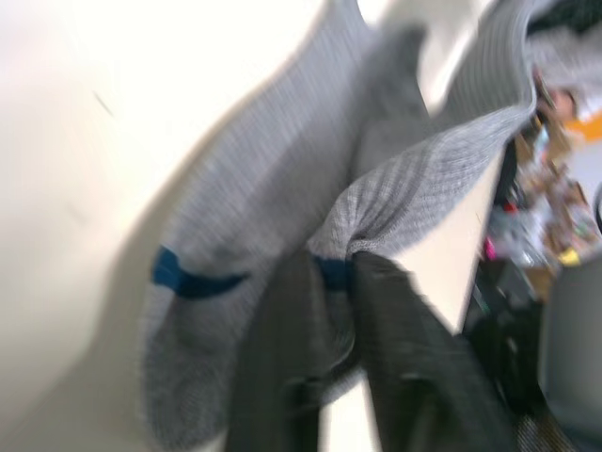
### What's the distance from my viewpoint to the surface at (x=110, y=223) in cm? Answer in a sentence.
I'd estimate 9.3 centimetres.

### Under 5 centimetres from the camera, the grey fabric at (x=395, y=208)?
No

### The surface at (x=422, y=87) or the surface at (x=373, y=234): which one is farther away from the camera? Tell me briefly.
The surface at (x=422, y=87).

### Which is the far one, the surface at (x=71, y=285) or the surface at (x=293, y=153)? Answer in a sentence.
It would be the surface at (x=293, y=153).

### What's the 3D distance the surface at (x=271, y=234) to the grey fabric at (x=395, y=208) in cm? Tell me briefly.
Best guess: 3.6 centimetres.

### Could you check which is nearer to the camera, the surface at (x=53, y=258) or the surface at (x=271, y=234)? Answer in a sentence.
That would be the surface at (x=53, y=258).

